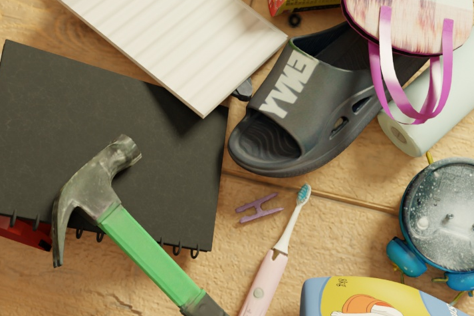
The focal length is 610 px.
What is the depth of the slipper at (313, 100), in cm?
61.9
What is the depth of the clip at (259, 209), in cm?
66.2
